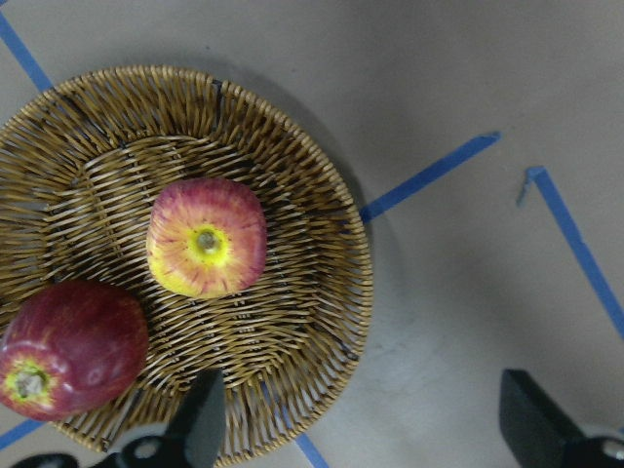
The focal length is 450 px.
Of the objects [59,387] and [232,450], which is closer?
[59,387]

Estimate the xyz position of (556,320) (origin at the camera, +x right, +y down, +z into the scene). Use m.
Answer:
(0.165, 0.060, 0.311)

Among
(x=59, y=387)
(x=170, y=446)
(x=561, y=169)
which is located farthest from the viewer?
(x=561, y=169)

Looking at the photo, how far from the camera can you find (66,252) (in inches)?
11.44

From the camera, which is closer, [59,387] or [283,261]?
[59,387]

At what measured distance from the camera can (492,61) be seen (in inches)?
10.95

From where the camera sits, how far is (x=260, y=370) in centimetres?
31.4

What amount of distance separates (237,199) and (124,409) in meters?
0.177

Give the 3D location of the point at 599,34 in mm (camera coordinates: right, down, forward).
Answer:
(173, -122, 274)

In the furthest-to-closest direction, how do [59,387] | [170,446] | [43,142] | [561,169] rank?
[561,169]
[43,142]
[59,387]
[170,446]

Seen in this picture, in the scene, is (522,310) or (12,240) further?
(522,310)

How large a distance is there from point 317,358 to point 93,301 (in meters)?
0.142

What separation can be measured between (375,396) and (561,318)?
14.0cm

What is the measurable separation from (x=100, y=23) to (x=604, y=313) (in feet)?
1.248

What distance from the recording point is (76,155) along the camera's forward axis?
27.5 centimetres

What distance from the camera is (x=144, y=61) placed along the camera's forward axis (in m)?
0.281

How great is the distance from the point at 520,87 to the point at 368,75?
0.312ft

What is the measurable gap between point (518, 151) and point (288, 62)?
0.156 m

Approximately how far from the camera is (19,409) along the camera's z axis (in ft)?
0.800

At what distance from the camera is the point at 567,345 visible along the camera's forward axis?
0.314m

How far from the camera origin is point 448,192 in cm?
29.4

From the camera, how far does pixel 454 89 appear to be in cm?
28.2

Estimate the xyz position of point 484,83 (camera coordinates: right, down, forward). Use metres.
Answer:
(0.104, -0.093, 0.281)
